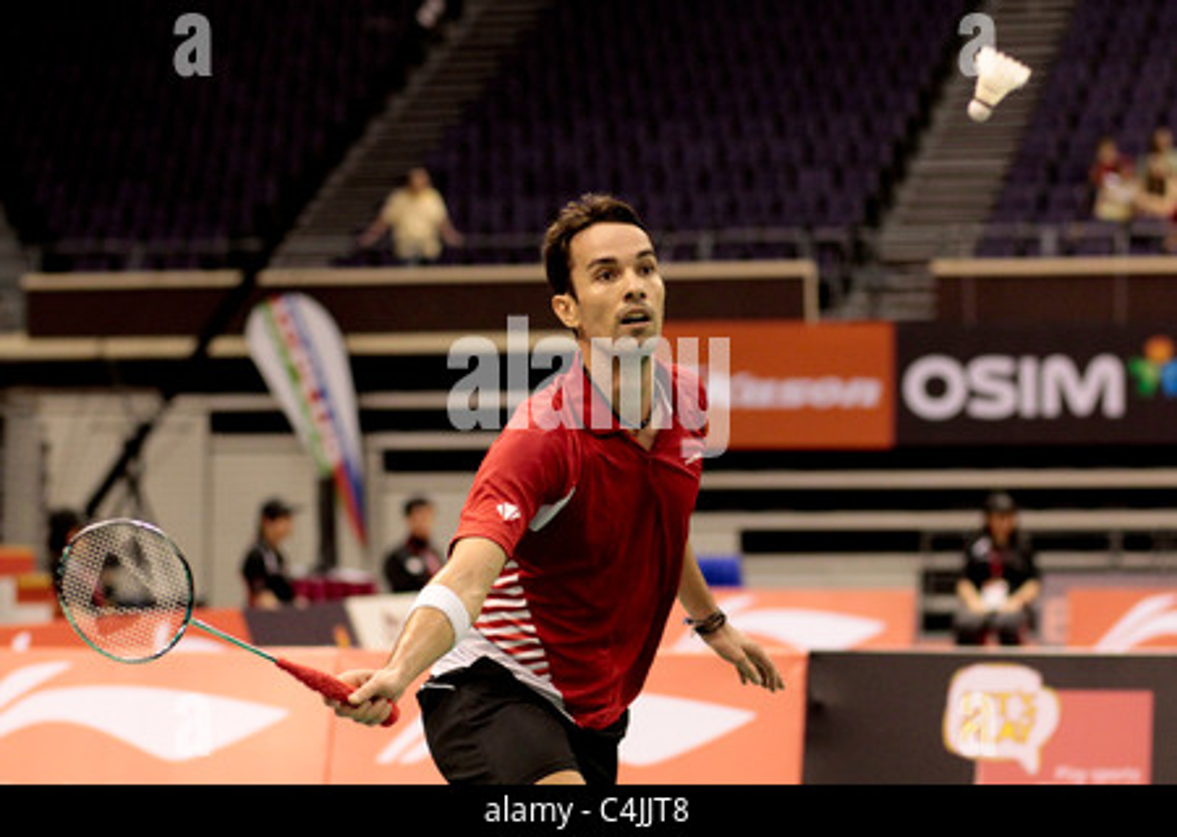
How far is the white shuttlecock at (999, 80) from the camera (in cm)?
520.3
